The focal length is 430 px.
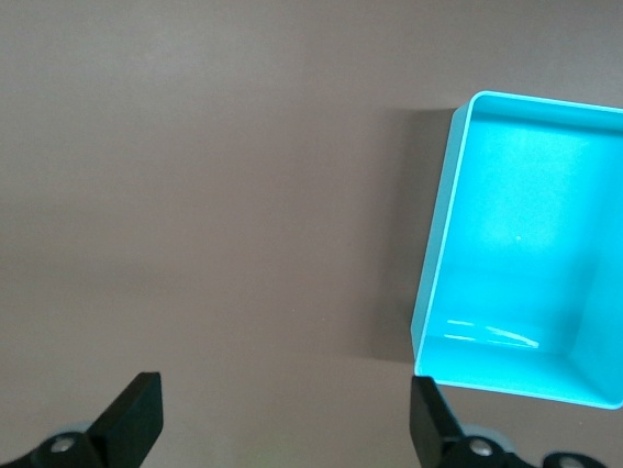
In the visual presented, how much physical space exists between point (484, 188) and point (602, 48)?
202mm

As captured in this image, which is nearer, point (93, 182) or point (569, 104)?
point (569, 104)

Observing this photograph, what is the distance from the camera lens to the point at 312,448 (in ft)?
2.064

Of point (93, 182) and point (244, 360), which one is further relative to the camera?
point (244, 360)

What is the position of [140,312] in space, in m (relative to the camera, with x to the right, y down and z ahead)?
(-0.239, 0.110, 0.596)

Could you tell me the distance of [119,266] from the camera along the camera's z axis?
582 mm

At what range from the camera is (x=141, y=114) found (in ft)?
1.744

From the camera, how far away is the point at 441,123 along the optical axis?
0.508 m

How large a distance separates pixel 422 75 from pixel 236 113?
22.8 centimetres

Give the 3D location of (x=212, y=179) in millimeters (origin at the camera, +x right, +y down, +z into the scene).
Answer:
(-126, -70, 544)

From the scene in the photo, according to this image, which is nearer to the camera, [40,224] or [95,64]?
[95,64]

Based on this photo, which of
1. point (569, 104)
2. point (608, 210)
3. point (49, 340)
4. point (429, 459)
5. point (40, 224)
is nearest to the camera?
point (429, 459)

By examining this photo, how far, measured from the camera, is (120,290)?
1.938ft

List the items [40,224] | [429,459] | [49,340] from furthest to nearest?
[49,340] → [40,224] → [429,459]

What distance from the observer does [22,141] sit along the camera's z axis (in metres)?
0.550

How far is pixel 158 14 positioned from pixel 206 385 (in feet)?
1.619

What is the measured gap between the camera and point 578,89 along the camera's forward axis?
48.7 centimetres

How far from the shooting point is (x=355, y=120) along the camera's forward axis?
0.514 m

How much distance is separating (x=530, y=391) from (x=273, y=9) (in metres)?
0.523

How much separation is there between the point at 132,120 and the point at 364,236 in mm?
328

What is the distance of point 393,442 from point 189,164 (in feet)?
1.589

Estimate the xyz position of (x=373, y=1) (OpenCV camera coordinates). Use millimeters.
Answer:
(71, -267, 481)

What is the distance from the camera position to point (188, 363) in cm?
61.0
